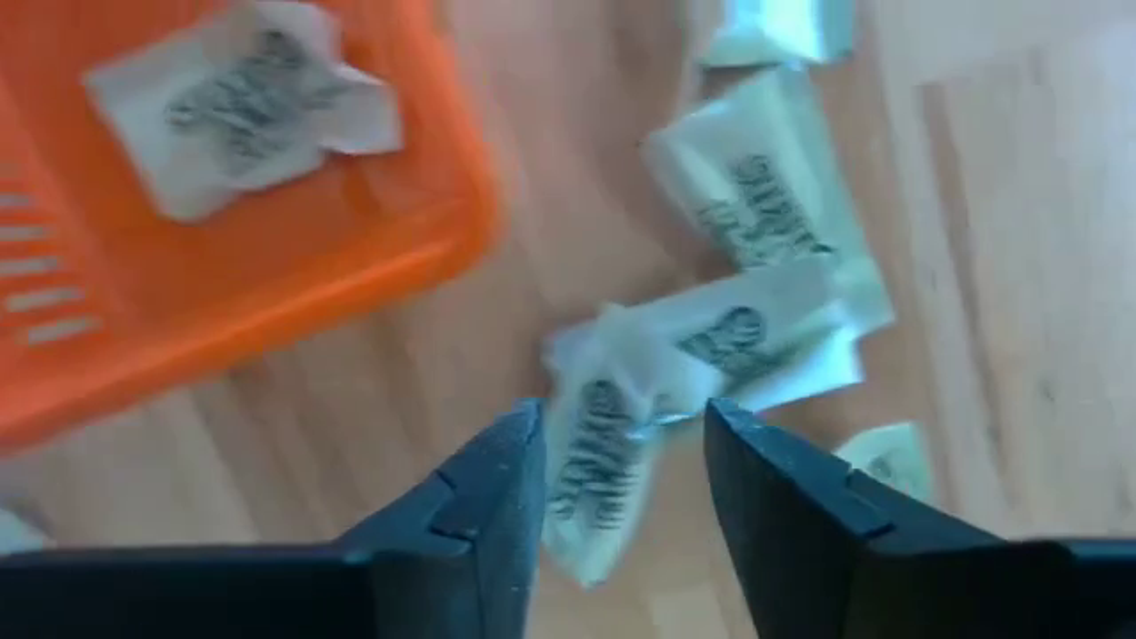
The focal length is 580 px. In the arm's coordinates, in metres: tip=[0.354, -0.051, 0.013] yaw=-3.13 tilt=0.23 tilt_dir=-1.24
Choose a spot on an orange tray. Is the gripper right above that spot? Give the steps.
Orange tray: at (148, 299)
Going straight down, the gripper lands at: (629, 399)
Offset right in the image: about -0.109 m
Offset up in the image: about 0.020 m
Image right, in the arm's axes = (cos(yaw), sin(yaw)) = (cos(-3.13), sin(-3.13)) = (-1.000, -0.012)
Image up, in the arm's axes = (-sin(yaw), cos(yaw)) = (0.012, -1.000)
Move = offset right * image right + offset up * image up = -0.109 * (-1.000, -0.012) + 0.020 * (0.012, -1.000) = (0.109, -0.019) m
Goal = tip + move = (0.354, -0.051) + (0.109, -0.019) = (0.463, -0.070) m
Length of the move = sqrt(0.109^2 + (-0.019)^2) = 0.111 m
Lined up (within 0.02 m)? 0.111 >= 0.02, so no
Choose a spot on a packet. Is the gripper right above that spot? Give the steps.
Packet: at (238, 98)
Going straight down, the gripper lands at: (629, 399)
Offset right in the image: about -0.079 m
Offset up in the image: about 0.062 m
Image right, in the arm's axes = (cos(yaw), sin(yaw)) = (cos(-3.13), sin(-3.13)) = (-1.000, -0.012)
Image up, in the arm's axes = (-sin(yaw), cos(yaw)) = (0.012, -1.000)
Move = offset right * image right + offset up * image up = -0.079 * (-1.000, -0.012) + 0.062 * (0.012, -1.000) = (0.080, -0.061) m
Goal = tip + move = (0.354, -0.051) + (0.080, -0.061) = (0.434, -0.112) m
Length of the move = sqrt(0.080^2 + (-0.061)^2) = 0.101 m
Lined up (within 0.02 m)? 0.101 >= 0.02, so no
